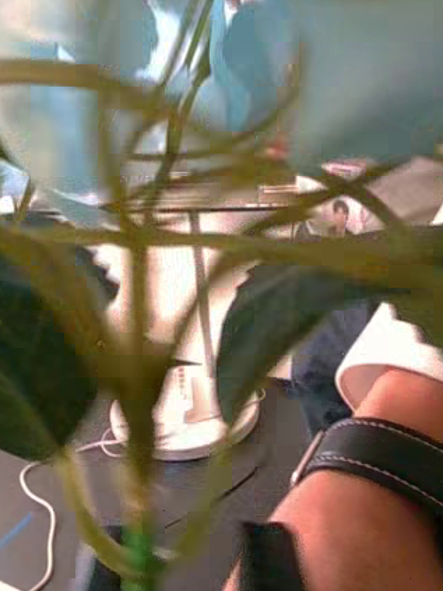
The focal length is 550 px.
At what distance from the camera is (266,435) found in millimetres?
1940

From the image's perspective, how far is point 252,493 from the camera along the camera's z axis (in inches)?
66.30

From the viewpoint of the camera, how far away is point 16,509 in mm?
1692

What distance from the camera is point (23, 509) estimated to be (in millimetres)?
1691

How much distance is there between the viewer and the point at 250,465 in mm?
1802

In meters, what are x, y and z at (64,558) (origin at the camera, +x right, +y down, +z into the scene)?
(-0.432, 0.723, 1.513)

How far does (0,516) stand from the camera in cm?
167.3

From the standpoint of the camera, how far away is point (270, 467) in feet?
5.87

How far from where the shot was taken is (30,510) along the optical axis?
5.520 feet

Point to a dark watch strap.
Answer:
(397, 468)
